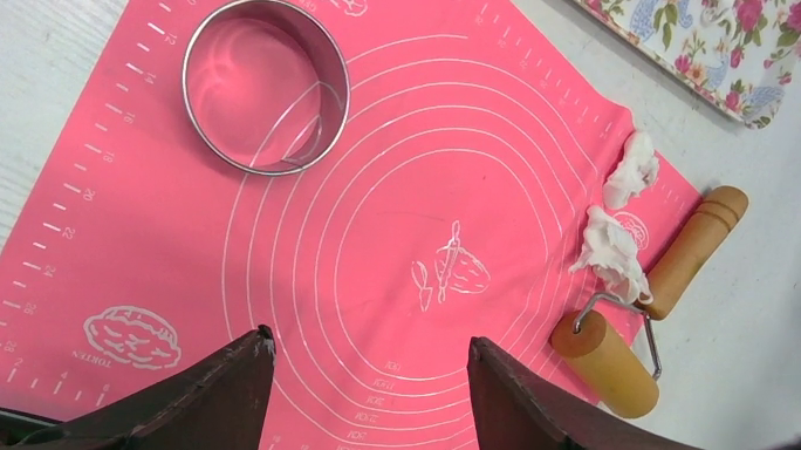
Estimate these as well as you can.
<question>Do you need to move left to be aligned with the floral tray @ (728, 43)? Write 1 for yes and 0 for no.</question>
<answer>0</answer>
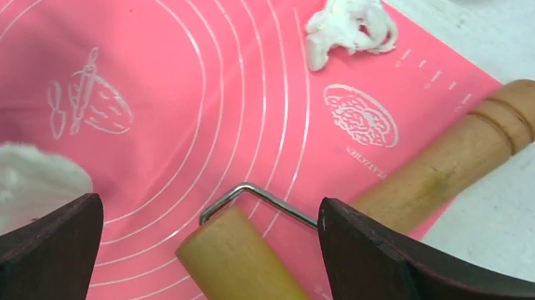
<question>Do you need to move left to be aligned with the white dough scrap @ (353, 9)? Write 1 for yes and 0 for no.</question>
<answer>0</answer>
